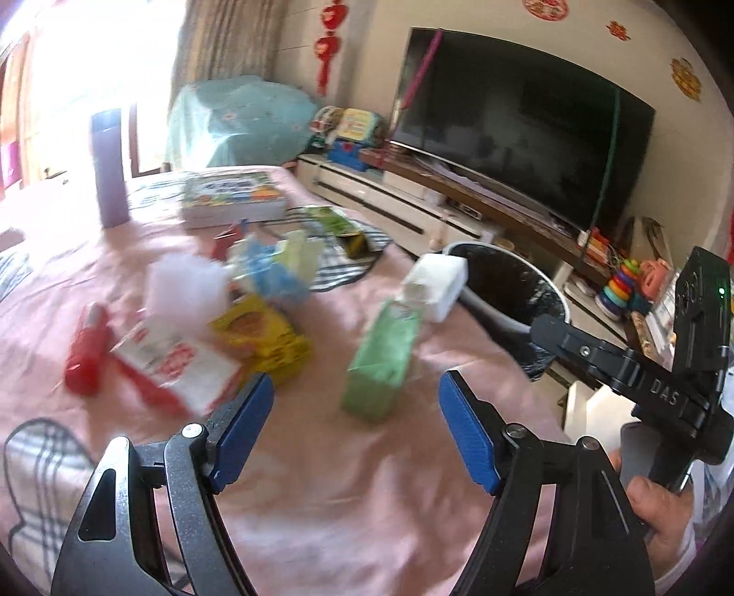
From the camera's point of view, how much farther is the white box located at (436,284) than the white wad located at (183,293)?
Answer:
9.3 centimeters
